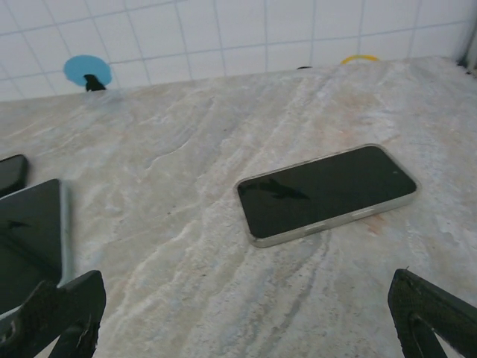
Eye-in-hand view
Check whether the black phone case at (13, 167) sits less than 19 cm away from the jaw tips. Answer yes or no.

No.

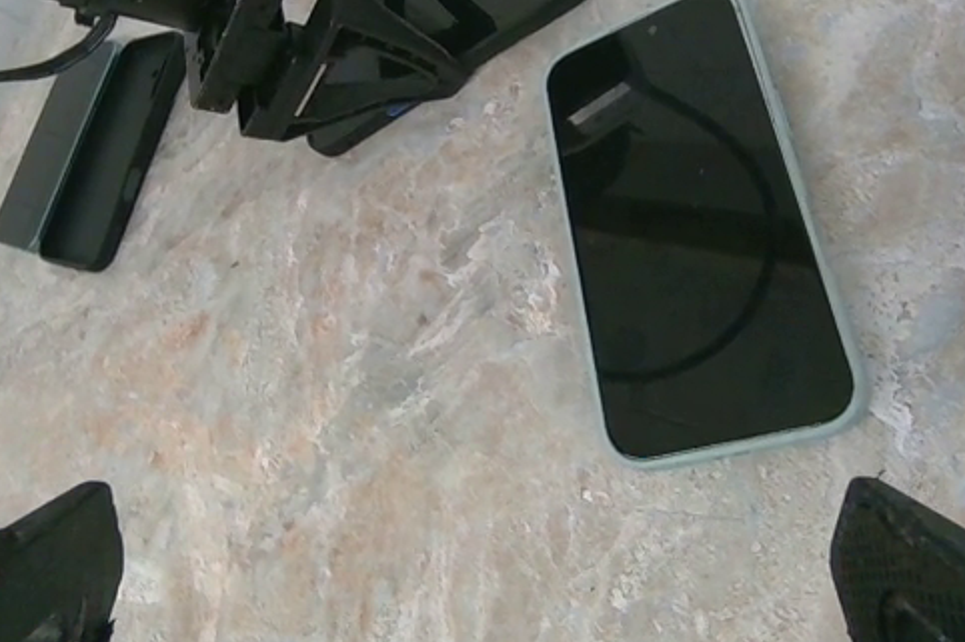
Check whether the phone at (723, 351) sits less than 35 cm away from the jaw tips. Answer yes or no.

Yes.

